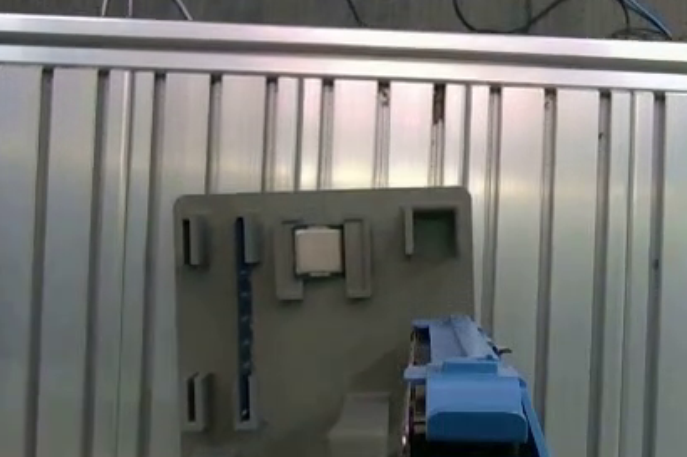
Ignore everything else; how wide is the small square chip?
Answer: Approximately 32 mm.
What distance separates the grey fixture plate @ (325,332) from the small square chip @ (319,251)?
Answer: Approximately 56 mm.
